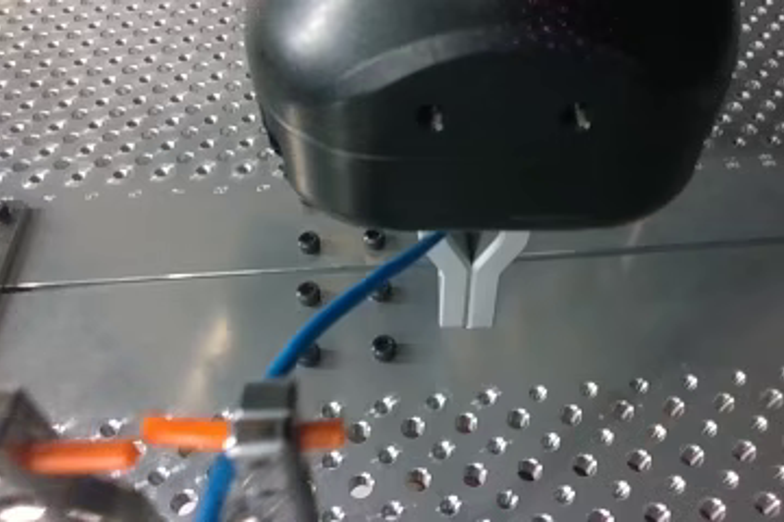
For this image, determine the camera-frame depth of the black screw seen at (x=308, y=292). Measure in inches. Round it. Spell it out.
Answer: eleven inches
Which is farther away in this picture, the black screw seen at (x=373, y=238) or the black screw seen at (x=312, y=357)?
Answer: the black screw seen at (x=373, y=238)
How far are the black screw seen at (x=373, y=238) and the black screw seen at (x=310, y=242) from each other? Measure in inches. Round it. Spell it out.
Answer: one inch
